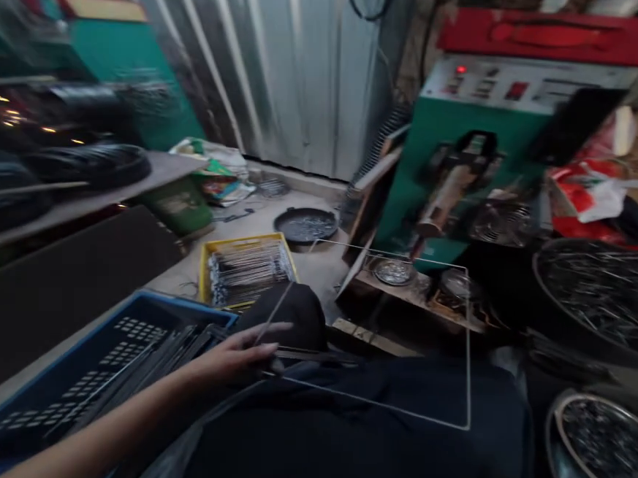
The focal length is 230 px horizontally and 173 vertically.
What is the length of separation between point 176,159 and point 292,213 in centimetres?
70.4

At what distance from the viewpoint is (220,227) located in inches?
61.73

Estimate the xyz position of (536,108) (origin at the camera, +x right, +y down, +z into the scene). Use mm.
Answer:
(433, -344, 421)

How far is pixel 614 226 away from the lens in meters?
0.649

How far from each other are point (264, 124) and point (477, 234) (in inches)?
60.94

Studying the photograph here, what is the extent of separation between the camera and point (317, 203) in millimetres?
1533

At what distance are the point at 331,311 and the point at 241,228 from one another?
864mm

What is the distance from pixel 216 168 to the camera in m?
1.505

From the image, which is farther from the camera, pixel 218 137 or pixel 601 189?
pixel 218 137

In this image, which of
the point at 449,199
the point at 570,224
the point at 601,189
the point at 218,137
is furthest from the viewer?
the point at 218,137

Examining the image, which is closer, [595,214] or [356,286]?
[595,214]

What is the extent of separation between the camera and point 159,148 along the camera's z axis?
4.566 feet

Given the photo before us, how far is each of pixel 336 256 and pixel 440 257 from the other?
55.6cm

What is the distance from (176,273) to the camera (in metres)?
1.276

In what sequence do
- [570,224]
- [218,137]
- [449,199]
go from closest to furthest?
1. [449,199]
2. [570,224]
3. [218,137]

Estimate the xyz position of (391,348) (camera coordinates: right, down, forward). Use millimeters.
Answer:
(272, 543, 813)

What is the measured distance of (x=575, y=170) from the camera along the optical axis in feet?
1.869

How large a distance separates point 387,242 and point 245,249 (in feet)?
2.194

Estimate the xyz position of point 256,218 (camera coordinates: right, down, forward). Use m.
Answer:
(-0.390, -0.170, 1.537)

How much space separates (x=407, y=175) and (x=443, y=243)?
0.376 meters

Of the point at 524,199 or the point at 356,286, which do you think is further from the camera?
the point at 356,286

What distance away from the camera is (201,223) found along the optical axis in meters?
1.394

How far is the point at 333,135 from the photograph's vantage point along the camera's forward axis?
1.357 meters
